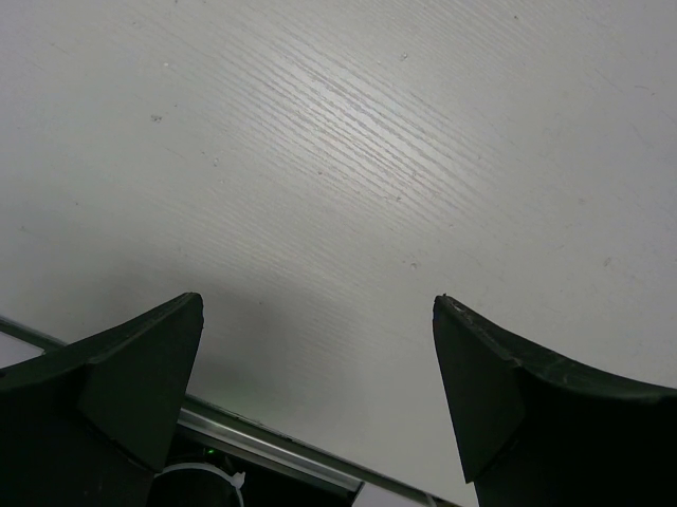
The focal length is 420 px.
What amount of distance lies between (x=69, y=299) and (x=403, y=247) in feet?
0.637

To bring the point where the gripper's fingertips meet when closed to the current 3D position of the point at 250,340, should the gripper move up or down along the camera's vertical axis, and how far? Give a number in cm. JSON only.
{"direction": "down", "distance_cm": 3.3}

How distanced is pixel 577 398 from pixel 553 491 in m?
0.023

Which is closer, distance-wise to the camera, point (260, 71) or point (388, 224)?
point (260, 71)

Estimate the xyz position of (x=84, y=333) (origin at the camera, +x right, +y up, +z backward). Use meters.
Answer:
(-0.139, -0.043, -0.232)

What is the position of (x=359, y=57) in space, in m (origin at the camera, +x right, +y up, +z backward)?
(0.016, 0.114, -0.235)

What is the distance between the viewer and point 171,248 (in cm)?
23.3

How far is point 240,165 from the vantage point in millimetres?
233

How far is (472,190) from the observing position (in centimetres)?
25.9

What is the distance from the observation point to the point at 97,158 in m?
0.220

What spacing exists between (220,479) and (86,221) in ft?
0.531

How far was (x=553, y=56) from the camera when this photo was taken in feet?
0.838

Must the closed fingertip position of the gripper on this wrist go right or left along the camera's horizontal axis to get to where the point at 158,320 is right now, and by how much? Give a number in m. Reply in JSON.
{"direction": "left", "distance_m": 0.042}

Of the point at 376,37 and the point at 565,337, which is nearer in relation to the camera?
the point at 376,37

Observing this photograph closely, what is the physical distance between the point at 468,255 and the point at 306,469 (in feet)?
0.569

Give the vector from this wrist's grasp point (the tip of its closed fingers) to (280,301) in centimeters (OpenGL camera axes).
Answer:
(-2.4, -1.0, -9.9)

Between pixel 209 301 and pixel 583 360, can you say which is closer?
pixel 209 301

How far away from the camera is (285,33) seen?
0.227 m

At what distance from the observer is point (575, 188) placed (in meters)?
0.272

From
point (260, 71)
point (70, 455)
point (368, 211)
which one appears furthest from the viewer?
point (368, 211)

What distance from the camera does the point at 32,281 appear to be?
0.731 ft

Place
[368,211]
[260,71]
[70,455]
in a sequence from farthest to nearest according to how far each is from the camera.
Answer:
[368,211] → [260,71] → [70,455]

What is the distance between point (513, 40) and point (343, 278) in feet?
0.583

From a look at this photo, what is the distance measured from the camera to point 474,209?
0.262 metres

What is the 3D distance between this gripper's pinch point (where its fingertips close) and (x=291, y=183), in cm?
10.9

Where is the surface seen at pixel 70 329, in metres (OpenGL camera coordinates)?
(-0.145, -0.040, -0.230)

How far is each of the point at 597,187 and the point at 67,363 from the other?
30.8 cm
